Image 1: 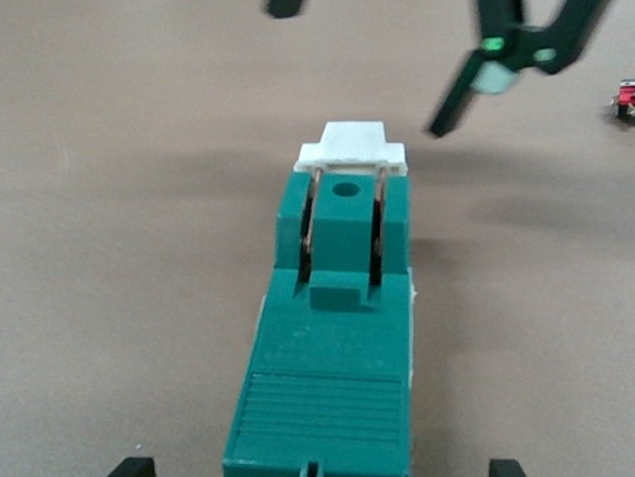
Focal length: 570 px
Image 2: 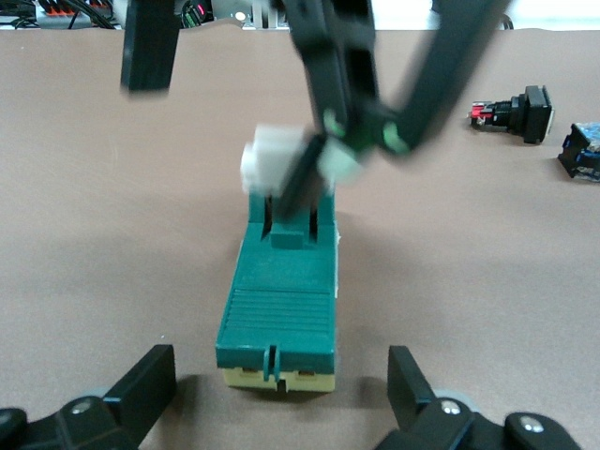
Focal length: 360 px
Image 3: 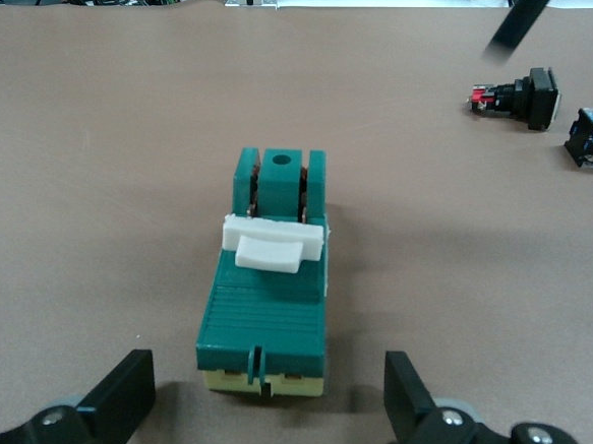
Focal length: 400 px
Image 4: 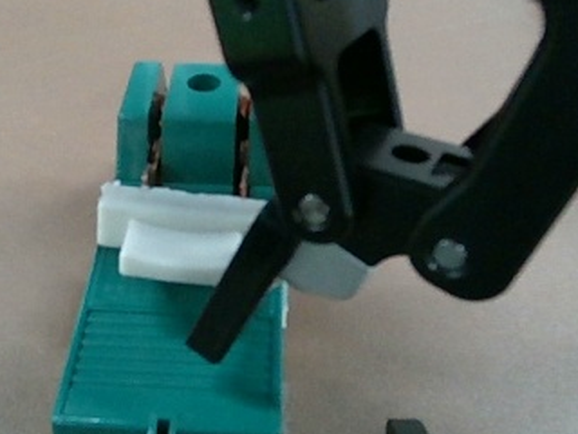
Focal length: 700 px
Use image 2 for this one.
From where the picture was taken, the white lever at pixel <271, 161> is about 147 mm away.
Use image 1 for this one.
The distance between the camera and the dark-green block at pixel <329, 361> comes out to 146 mm.
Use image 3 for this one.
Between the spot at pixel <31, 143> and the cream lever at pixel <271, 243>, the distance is 243 mm.
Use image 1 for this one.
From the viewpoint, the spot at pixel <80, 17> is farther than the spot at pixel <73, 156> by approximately 206 mm.
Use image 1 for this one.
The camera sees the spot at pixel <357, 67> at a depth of 402 mm.
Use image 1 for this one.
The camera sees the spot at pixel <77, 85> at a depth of 387 mm.
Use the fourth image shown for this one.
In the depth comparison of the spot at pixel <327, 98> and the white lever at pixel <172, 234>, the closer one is the spot at pixel <327, 98>.
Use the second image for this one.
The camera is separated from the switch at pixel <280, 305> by 140 mm.
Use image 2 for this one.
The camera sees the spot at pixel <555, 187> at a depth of 259 mm.
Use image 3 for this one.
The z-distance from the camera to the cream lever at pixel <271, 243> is 145 mm.
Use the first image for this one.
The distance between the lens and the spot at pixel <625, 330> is 192 mm.
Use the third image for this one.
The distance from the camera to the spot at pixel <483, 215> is 230 mm.
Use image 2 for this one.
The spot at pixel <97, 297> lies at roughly 180 mm from the camera.
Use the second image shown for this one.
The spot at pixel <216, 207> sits 237 mm from the camera.
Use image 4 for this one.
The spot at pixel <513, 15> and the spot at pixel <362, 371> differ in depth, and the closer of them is the spot at pixel <362, 371>.
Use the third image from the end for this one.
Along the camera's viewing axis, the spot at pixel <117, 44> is 545 mm out.
